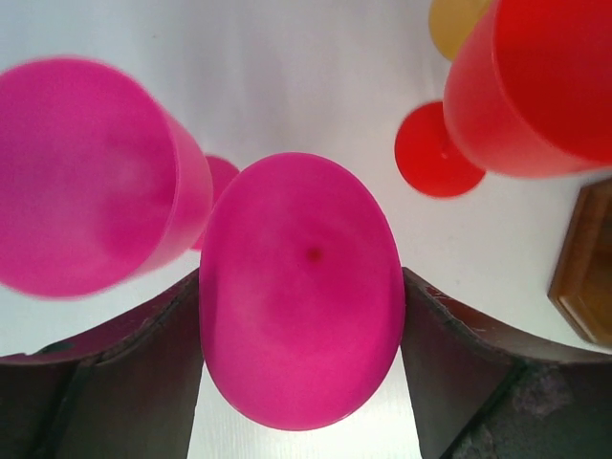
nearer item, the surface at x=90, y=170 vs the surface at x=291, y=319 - The surface at x=291, y=319.
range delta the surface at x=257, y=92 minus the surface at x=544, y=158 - 160 millimetres.
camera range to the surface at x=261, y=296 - 118 millimetres.
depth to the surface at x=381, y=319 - 119 millimetres.
